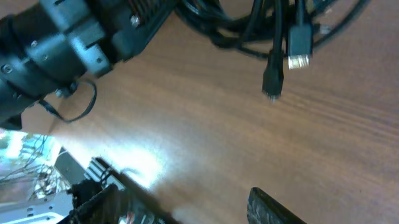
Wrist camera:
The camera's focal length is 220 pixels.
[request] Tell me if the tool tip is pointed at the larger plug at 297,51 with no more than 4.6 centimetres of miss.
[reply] Nope.
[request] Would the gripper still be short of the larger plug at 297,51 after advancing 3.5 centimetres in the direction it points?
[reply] Yep.
